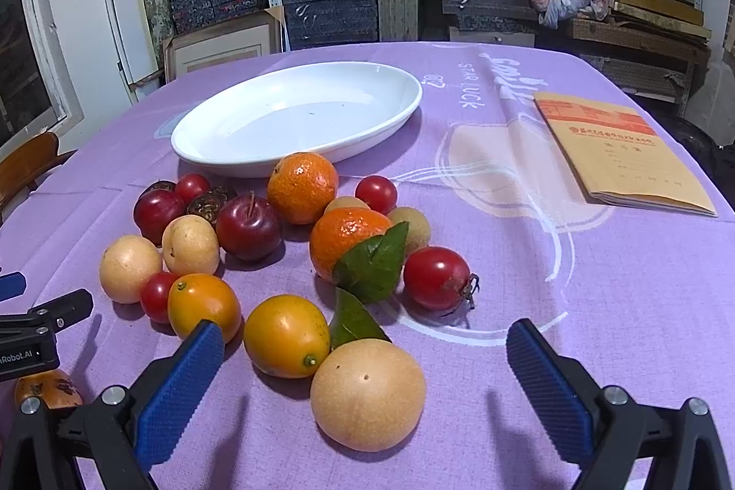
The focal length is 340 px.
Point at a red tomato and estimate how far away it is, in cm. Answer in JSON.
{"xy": [439, 279], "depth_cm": 15.3}
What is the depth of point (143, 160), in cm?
35.8
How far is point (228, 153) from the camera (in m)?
0.31
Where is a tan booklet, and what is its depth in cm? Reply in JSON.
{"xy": [619, 157], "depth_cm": 24.7}
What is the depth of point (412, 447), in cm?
11.8
